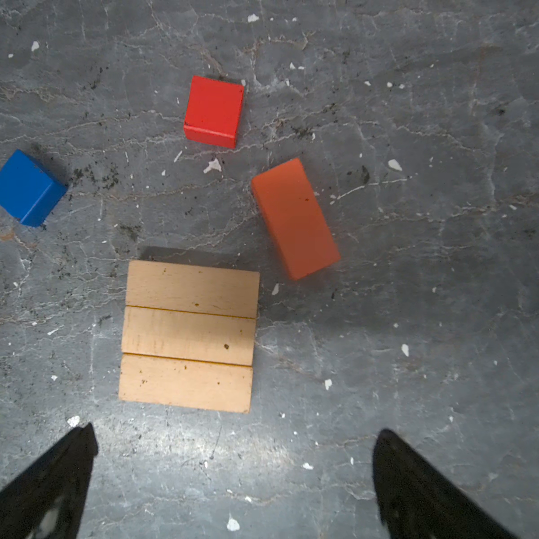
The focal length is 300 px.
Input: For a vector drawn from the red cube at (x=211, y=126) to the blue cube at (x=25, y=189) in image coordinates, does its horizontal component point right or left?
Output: Left
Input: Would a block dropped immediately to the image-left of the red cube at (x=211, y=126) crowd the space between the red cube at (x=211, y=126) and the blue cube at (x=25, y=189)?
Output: Yes
